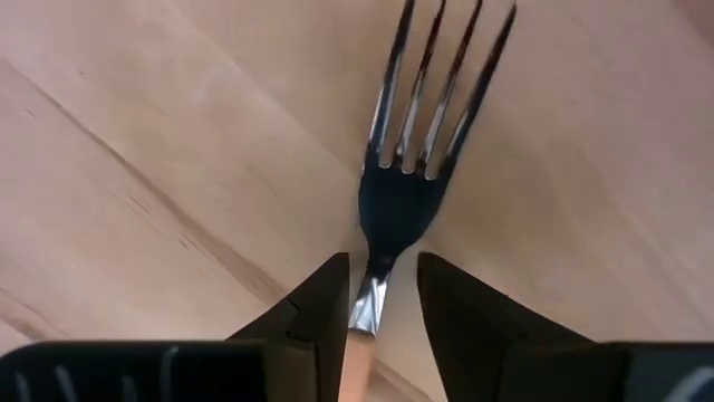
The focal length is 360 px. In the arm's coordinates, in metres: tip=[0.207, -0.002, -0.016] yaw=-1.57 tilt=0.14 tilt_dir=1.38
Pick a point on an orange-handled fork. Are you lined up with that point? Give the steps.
Orange-handled fork: pixel (399, 207)
Where the gripper would land: (388, 263)
Gap right in the picture ~ 0.003 m
Gap up in the picture ~ 0.020 m
Picture right, in the arm's axes = (cos(yaw), sin(yaw)) = (cos(-1.57), sin(-1.57)) = (0.001, -1.000)
Picture up, in the arm's axes = (-sin(yaw), cos(yaw)) = (1.000, 0.001)
Move = gap right * picture right + gap up * picture up = 0.003 * (0.001, -1.000) + 0.020 * (1.000, 0.001) = (0.020, -0.003) m
Target = tip + move = (0.207, -0.002) + (0.020, -0.003) = (0.227, -0.005) m
Distance to move = sqrt(0.020**2 + (-0.003)**2) = 0.02022 m
Lined up (within 0.02 m)? 0.02022 >= 0.02, so no
